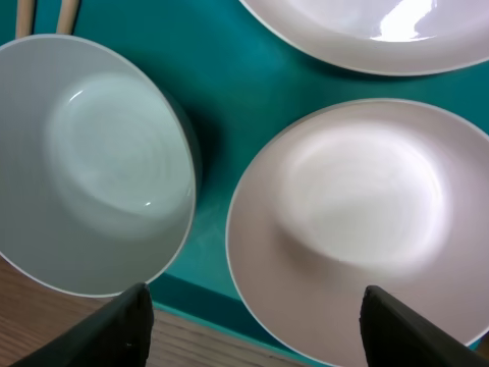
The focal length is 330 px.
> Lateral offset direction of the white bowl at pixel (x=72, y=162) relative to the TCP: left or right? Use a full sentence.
With the gripper as reference, the white bowl at pixel (x=72, y=162) sits to the left.
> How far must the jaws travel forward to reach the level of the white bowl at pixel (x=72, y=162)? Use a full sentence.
Only counting the approach direction, the white bowl at pixel (x=72, y=162) is forward of the fingertip plane by 10.9 cm.
